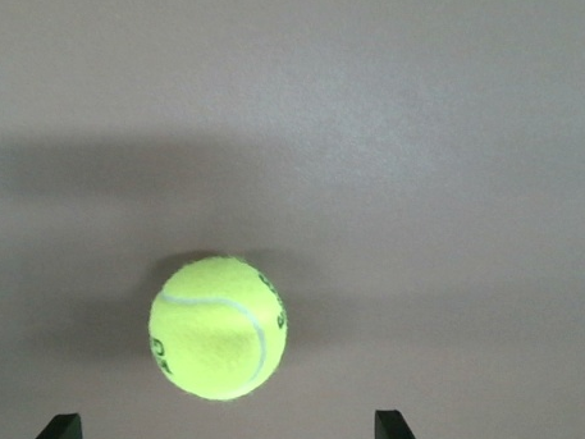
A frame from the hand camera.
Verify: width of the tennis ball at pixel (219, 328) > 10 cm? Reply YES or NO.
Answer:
NO
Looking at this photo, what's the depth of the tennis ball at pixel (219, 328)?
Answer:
roughly 21.7 cm
